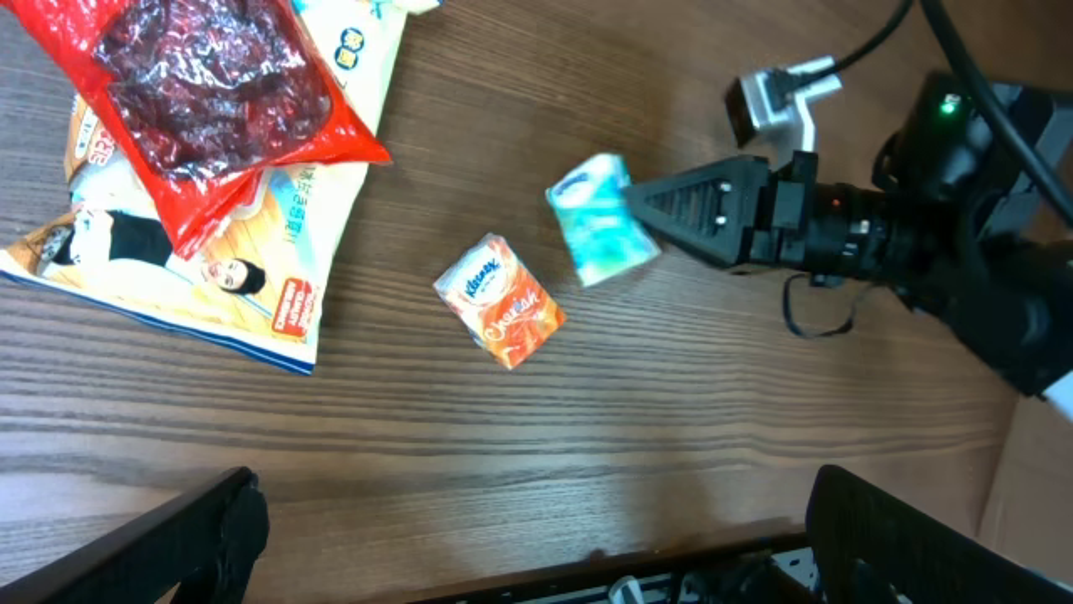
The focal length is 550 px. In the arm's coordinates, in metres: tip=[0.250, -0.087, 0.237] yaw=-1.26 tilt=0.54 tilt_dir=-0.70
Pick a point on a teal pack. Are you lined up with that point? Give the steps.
Teal pack: at (612, 245)
Where the gripper would land: (335, 290)
Error right in the picture ≈ 0.166 m
Error up in the picture ≈ 0.026 m
Picture right, in the arm's axes = (cos(yaw), sin(yaw)) = (cos(-1.26), sin(-1.26)) = (0.306, -0.952)
Picture up, in the arm's axes = (-sin(yaw), cos(yaw)) = (0.952, 0.306)
Move = error right × picture right + error up × picture up = 0.166 × (0.306, -0.952) + 0.026 × (0.952, 0.306) = (0.076, -0.150) m
Goal = tip + move = (0.250, -0.087) + (0.076, -0.150) = (0.326, -0.237) m
Distance to move = √(0.076² + (-0.150)²) = 0.168 m
Lined up (within 0.02 m)? 0.168 ≥ 0.02, so no
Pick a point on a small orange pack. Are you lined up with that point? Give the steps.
Small orange pack: at (490, 291)
Where the gripper would land: (335, 290)
Error right in the picture ≈ 0.086 m
Error up in the picture ≈ -0.001 m
Picture right, in the arm's axes = (cos(yaw), sin(yaw)) = (cos(-1.26), sin(-1.26)) = (0.306, -0.952)
Picture up, in the arm's axes = (-sin(yaw), cos(yaw)) = (0.952, 0.306)
Move = error right × picture right + error up × picture up = 0.086 × (0.306, -0.952) + (-0.001) × (0.952, 0.306) = (0.025, -0.082) m
Goal = tip + move = (0.250, -0.087) + (0.025, -0.082) = (0.275, -0.169) m
Distance to move = √(0.025² + (-0.082)²) = 0.086 m
Lined up (within 0.02 m)? 0.086 ≥ 0.02, so no
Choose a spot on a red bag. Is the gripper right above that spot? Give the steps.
Red bag: at (198, 74)
Where the gripper would land: (335, 290)
Error right in the picture ≈ -0.056 m
Error up in the picture ≈ 0.102 m
Picture right, in the arm's axes = (cos(yaw), sin(yaw)) = (cos(-1.26), sin(-1.26)) = (0.306, -0.952)
Picture up, in the arm's axes = (-sin(yaw), cos(yaw)) = (0.952, 0.306)
Move = error right × picture right + error up × picture up = -0.056 × (0.306, -0.952) + 0.102 × (0.952, 0.306) = (0.080, 0.085) m
Goal = tip + move = (0.250, -0.087) + (0.080, 0.085) = (0.330, -0.002) m
Distance to move = √(0.080² + 0.085²) = 0.117 m
Lined up (within 0.02 m)? 0.117 ≥ 0.02, so no
